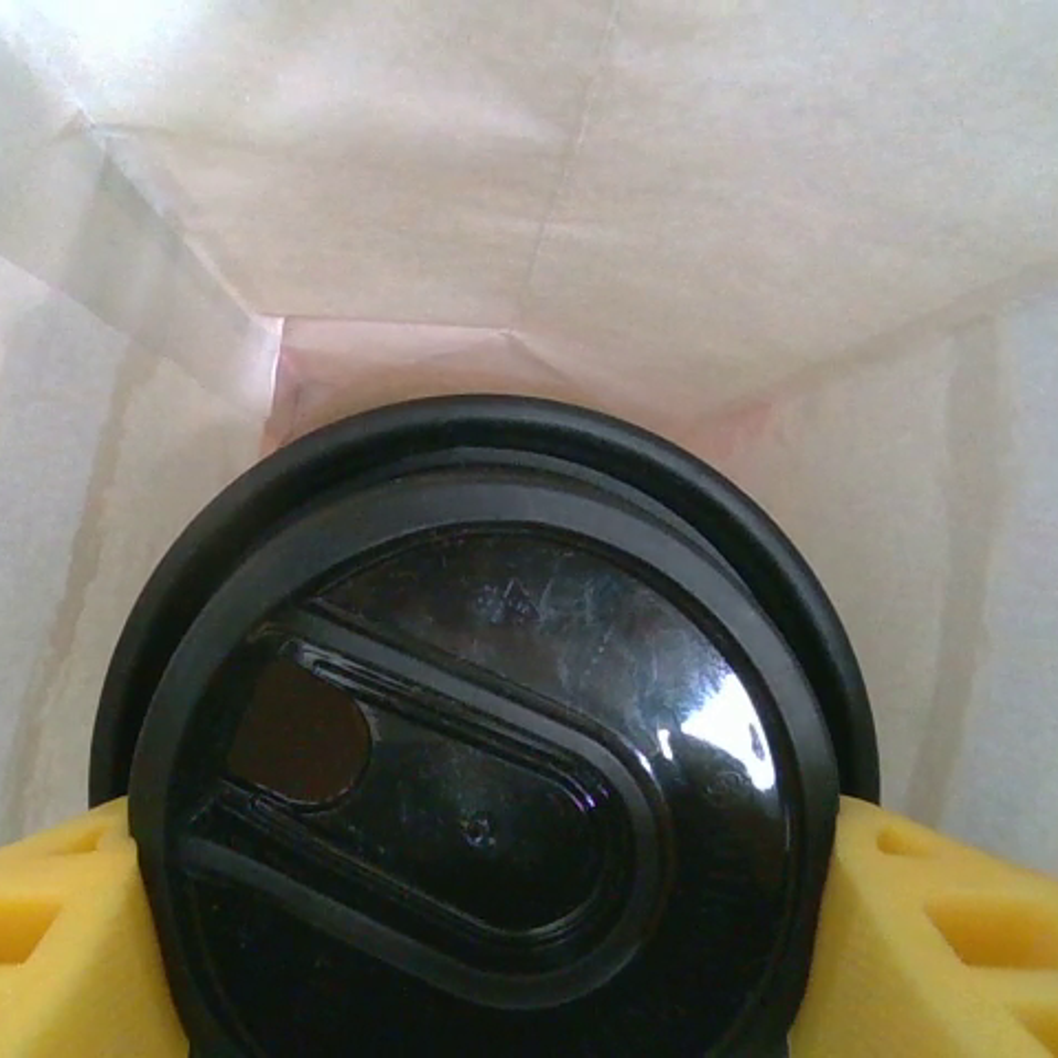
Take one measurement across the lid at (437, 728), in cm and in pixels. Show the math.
Physical size ≈ 7.2 cm
Edge pixels: (98, 728), (825, 728)
Size in the image = 825 − 98 = 727 px
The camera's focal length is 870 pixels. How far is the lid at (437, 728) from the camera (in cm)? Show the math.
Depth = focal length × physical size ÷ size in the image = 870 × 7.2 ÷ 727 = 8.6 cm
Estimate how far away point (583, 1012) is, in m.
0.082
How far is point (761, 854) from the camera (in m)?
0.081
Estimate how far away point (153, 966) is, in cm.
8.2
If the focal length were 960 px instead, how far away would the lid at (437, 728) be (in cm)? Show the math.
Depth = focal length × physical size ÷ size in the image = 960 × 7.2 ÷ 727 = 9.5 cm
